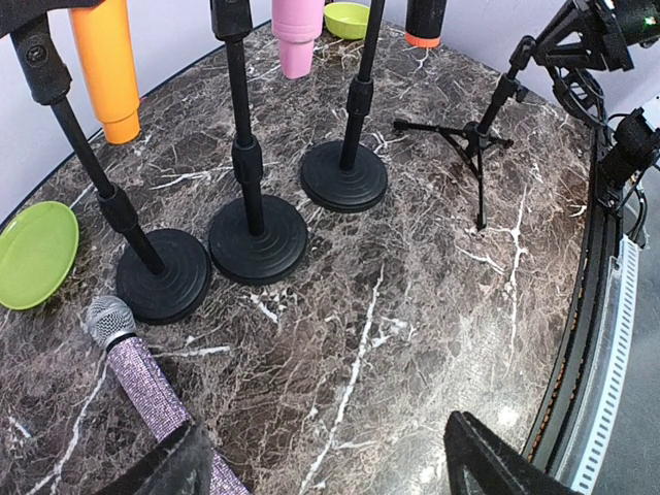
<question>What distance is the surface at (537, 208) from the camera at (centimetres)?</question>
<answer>~44.8 cm</answer>
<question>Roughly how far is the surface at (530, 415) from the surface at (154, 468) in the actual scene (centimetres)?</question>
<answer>~38.6 cm</answer>
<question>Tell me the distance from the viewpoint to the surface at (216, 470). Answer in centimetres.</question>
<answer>~24.4 cm</answer>
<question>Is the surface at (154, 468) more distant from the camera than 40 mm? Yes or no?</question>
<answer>yes</answer>
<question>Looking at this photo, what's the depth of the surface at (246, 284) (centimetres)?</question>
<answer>~35.9 cm</answer>
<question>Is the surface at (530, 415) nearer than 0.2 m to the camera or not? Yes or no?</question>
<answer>no</answer>
